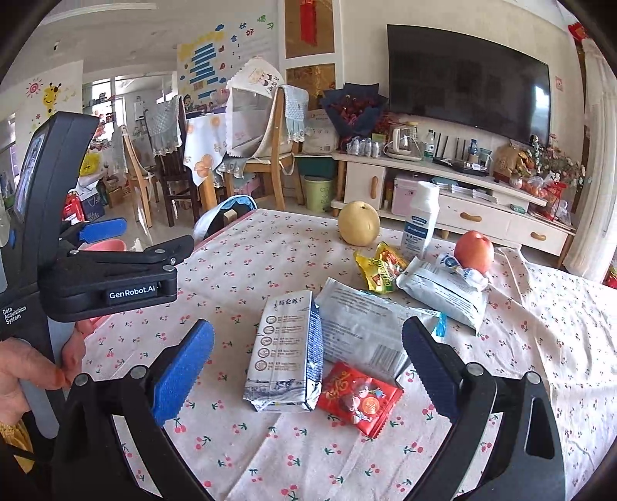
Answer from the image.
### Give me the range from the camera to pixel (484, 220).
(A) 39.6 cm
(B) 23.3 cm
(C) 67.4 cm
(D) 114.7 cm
D

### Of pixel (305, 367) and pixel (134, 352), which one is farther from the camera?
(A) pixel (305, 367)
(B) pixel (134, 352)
B

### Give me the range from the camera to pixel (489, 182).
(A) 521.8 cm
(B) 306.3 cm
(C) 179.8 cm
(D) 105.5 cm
D

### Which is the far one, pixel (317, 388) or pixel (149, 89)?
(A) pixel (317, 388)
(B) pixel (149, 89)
B

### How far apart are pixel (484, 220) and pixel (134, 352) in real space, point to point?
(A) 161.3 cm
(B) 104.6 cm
A

